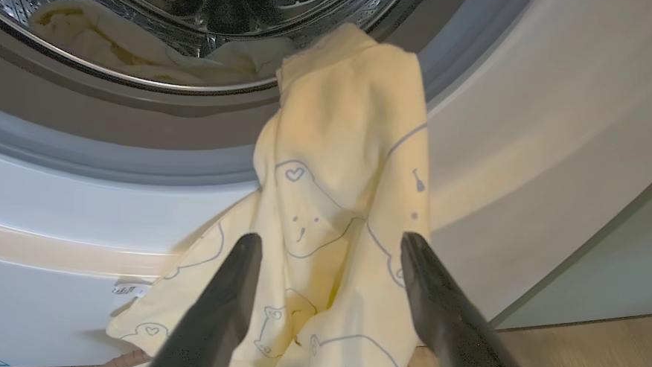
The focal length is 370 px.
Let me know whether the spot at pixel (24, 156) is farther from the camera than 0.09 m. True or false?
True
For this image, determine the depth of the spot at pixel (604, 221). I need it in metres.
Its depth is about 0.261 m.
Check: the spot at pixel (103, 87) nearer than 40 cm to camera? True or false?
True
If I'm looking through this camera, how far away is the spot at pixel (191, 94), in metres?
0.248 m from the camera.
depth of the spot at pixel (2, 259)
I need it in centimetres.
Roughly 22.3 cm.
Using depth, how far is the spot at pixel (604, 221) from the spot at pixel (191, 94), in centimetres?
Roughly 30.9 cm in a straight line.
